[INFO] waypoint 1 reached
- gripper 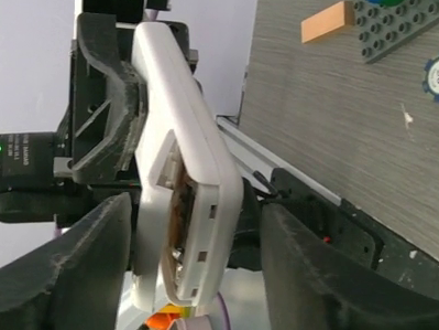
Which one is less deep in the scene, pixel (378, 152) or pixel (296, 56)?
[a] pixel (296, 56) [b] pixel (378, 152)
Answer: [b]
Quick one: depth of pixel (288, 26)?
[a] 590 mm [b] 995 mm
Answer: [a]
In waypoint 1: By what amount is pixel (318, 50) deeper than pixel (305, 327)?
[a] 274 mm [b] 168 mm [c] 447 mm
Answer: [c]
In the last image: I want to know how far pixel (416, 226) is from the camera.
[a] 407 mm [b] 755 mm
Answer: [a]
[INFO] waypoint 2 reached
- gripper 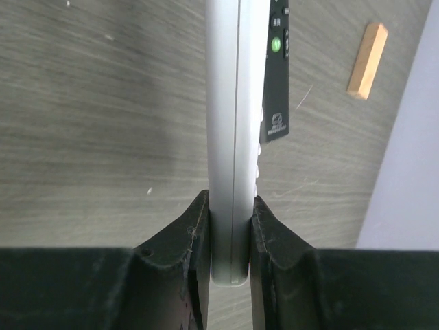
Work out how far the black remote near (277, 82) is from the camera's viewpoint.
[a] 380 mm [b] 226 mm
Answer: [b]
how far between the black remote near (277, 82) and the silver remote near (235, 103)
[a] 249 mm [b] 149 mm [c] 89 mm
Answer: [b]
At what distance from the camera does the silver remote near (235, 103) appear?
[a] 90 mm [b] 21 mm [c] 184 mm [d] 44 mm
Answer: [a]
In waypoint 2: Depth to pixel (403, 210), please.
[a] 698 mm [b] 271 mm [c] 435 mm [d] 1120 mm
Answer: [c]
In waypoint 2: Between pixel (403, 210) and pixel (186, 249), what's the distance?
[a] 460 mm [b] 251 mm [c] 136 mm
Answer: [a]
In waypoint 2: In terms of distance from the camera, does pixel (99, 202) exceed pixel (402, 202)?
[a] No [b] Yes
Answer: [a]
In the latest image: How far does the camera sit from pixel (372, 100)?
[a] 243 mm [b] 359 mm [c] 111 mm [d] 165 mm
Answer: [b]
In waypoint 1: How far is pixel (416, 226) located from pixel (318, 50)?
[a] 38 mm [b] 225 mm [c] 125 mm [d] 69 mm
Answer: [b]
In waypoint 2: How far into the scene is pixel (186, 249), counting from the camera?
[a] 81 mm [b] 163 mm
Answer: [a]
